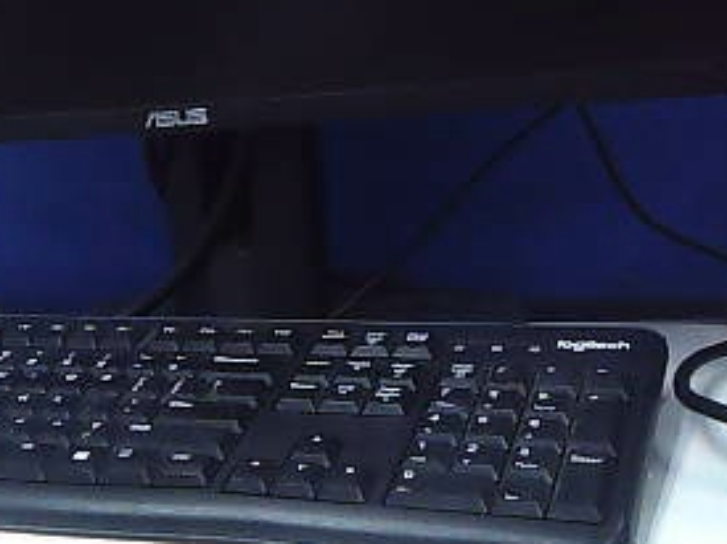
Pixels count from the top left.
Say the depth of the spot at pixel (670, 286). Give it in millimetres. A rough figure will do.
654 mm

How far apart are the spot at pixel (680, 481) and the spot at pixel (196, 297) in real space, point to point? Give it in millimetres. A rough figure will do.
251 mm

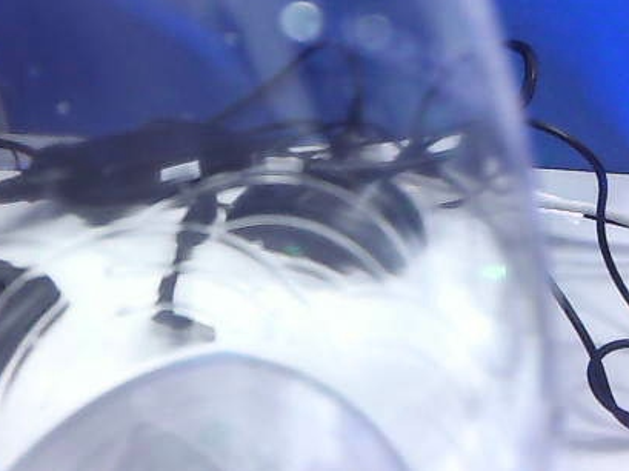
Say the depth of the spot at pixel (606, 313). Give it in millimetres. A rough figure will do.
363 mm

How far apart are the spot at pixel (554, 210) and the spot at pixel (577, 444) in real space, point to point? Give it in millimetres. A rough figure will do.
186 mm

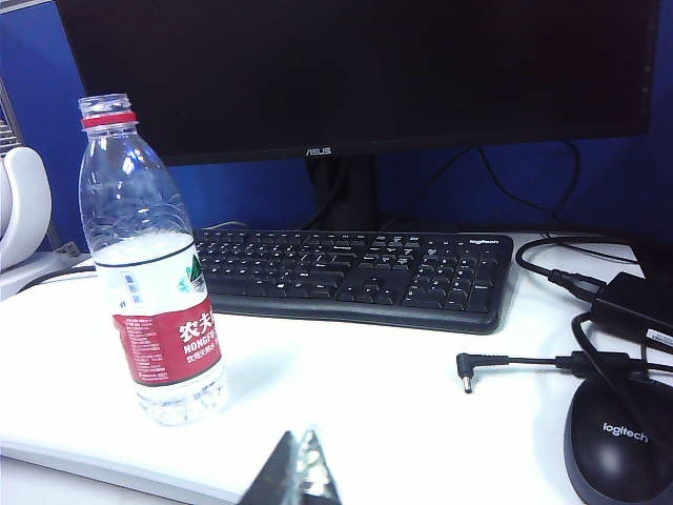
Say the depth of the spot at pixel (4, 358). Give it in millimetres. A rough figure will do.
462 mm

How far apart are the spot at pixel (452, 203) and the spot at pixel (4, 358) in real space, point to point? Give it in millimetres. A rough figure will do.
542 mm

